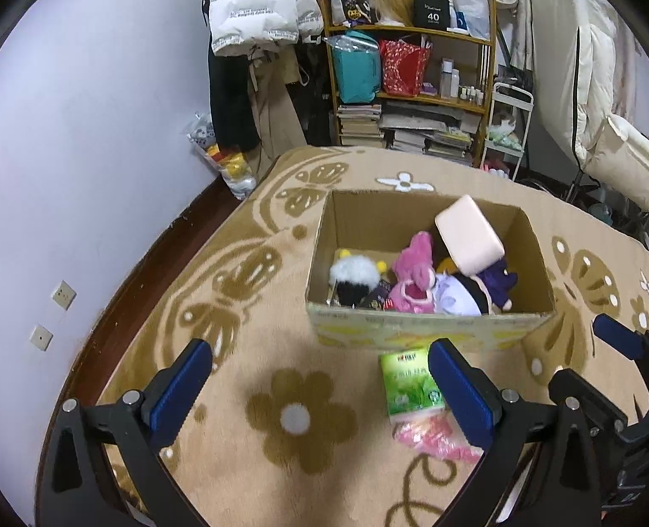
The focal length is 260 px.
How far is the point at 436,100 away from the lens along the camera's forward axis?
0.874 m

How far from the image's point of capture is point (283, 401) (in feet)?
0.830

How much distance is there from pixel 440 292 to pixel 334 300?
122 millimetres

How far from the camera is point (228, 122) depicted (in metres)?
0.905

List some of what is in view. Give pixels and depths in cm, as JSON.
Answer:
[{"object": "shelf", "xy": [419, 98], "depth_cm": 88.8}, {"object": "rug", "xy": [248, 475], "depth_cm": 19.6}, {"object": "cardboard box", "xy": [429, 328], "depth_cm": 20.9}]

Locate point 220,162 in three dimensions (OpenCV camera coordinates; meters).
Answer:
(-0.472, -0.463, 1.059)

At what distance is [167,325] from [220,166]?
37.78 inches

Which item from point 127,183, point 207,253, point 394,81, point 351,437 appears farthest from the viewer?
point 394,81

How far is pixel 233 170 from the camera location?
111.0 centimetres

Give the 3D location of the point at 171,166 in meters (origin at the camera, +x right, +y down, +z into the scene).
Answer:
(-0.690, -0.442, 0.970)

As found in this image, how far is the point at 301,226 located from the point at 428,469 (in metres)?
0.378

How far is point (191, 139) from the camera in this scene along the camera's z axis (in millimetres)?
932

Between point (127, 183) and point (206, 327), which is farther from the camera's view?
point (127, 183)

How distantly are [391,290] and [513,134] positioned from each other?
3.797 feet

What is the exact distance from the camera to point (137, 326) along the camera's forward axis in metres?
0.883

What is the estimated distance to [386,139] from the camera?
1.112m

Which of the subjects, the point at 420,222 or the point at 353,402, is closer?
the point at 353,402

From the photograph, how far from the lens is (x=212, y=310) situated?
34.0 cm
